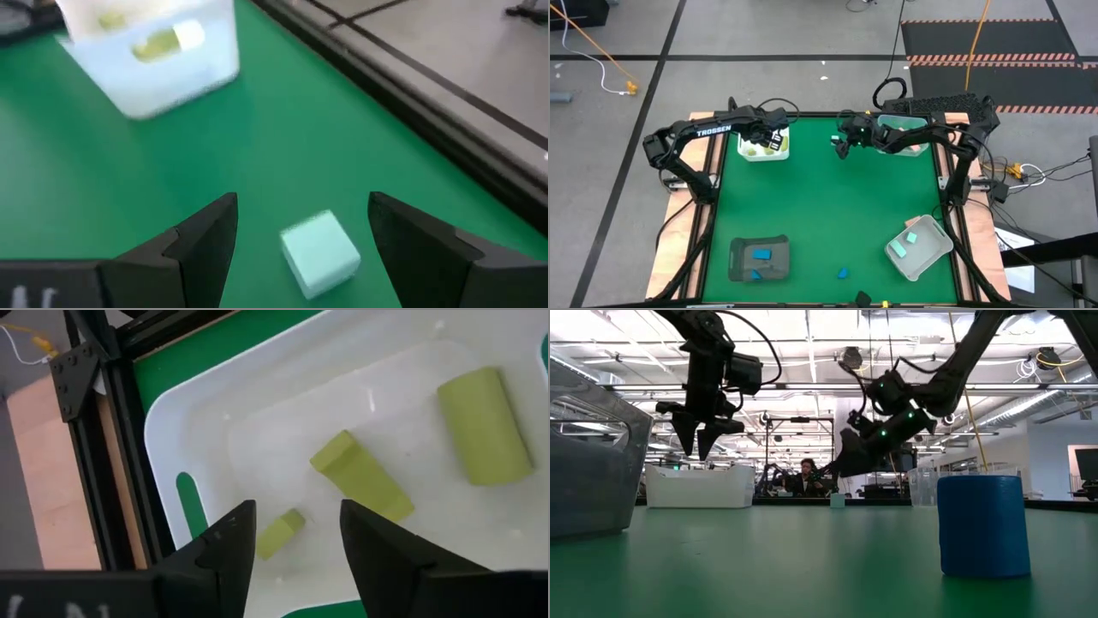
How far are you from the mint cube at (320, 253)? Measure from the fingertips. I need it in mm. 45
